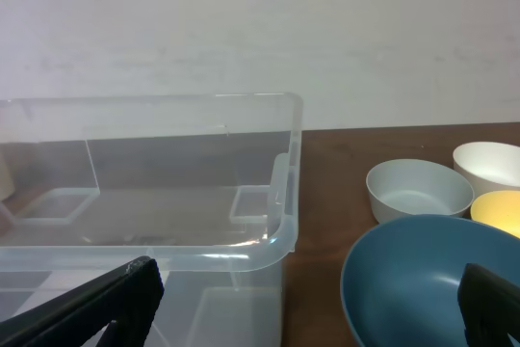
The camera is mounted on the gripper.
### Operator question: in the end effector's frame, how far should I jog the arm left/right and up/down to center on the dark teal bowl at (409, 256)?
right: 3.7 inches, then down: 4.7 inches

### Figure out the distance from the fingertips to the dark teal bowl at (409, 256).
8.6 inches

